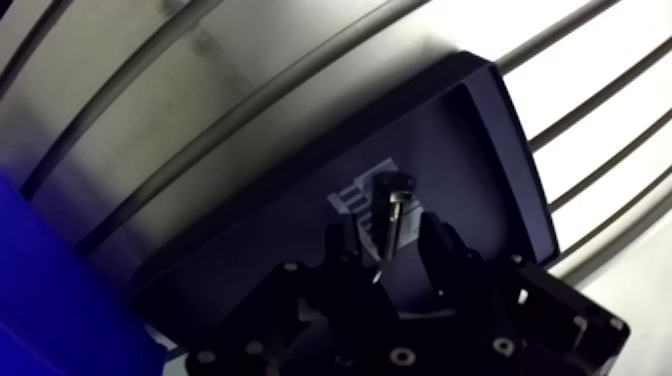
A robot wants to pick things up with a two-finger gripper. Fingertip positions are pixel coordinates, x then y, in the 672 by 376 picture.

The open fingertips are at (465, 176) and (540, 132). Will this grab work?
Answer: Yes

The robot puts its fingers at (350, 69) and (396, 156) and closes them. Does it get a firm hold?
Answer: Yes

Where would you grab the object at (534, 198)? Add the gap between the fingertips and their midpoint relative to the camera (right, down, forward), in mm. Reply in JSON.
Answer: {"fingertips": [[258, 158], [292, 198]], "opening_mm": 25, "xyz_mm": [-20, -6, 171]}

